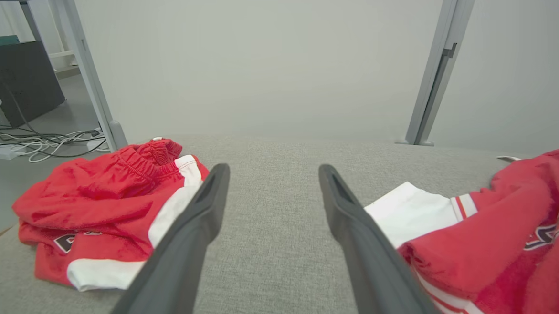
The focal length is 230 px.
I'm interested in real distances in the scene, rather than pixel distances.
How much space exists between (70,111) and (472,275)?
2.152 metres

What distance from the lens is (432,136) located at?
0.657 metres

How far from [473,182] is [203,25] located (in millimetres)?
666

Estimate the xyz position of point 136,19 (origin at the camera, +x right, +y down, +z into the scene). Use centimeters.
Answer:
(-39.3, -37.9, 62.6)

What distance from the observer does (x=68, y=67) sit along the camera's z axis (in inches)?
100.90

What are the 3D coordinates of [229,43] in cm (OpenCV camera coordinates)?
(-13.3, -30.3, 61.8)

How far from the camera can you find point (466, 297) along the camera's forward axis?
13.5cm

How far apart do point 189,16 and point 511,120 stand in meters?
0.895

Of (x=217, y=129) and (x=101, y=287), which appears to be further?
(x=217, y=129)

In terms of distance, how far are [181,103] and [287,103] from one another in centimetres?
33.8

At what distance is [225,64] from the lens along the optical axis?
647 millimetres

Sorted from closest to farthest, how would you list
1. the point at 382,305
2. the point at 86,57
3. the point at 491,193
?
the point at 382,305, the point at 491,193, the point at 86,57

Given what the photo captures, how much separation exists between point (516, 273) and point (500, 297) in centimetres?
2.4

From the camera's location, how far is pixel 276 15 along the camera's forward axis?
1.858 ft

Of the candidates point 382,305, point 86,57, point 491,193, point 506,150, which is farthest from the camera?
point 86,57

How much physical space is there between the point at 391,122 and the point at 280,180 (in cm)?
49.0

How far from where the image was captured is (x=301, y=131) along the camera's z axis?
2.336 feet

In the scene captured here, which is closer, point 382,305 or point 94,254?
point 382,305

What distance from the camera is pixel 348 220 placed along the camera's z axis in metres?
0.076

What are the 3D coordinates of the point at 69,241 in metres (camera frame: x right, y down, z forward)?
(-0.192, 0.078, 0.208)

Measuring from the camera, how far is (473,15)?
19.59 inches

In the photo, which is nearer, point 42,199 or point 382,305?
point 382,305

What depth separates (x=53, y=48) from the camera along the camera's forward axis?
7.804ft
